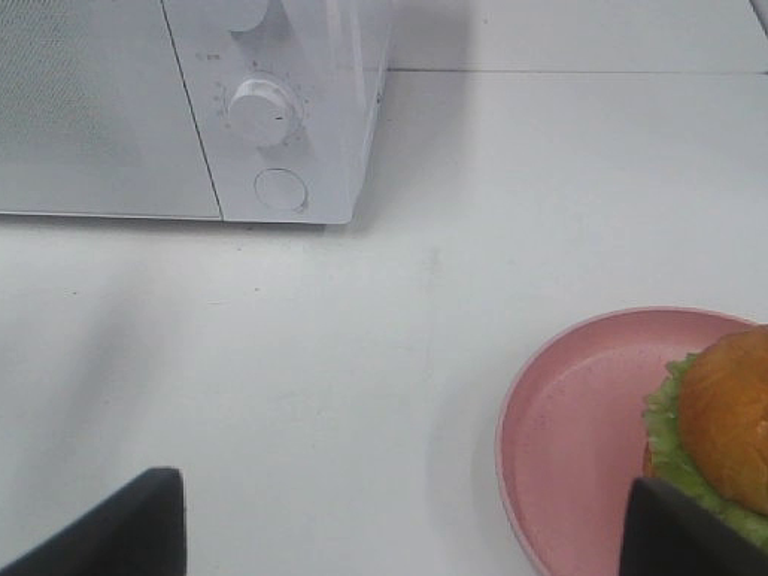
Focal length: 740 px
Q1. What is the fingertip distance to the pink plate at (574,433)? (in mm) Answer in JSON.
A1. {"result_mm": 291}

